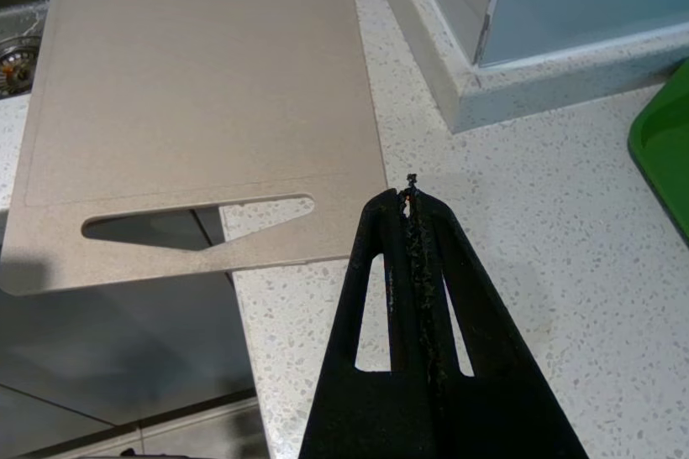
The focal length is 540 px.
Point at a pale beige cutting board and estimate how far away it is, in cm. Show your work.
Pixel: (204, 111)
Endpoints: (29, 108), (372, 108)
Apparent size = 372 - 29 = 343 px
True size ≈ 24.5 cm
Distance = focal length * true size / apparent size = 540 * 24.5 / 343 = 38.6 cm
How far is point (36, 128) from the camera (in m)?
0.379
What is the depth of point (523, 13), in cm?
31.6
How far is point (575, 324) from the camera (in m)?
0.316
